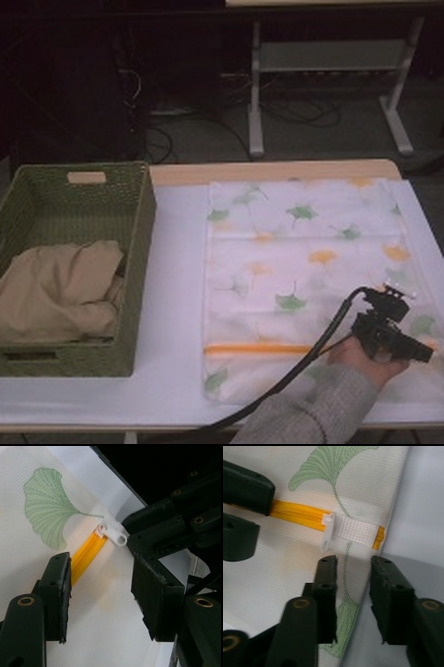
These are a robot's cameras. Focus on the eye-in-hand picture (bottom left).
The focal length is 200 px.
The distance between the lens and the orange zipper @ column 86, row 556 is 133 millimeters.
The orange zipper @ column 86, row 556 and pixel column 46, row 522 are 34 millimeters apart.
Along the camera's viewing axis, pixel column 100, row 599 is 130 millimeters out.
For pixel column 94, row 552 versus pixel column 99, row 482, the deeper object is pixel column 99, row 482.
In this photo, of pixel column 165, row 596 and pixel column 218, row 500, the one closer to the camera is pixel column 165, row 596.
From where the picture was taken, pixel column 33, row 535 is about 114 millimeters away.
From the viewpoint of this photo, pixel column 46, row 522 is 122 millimeters away.
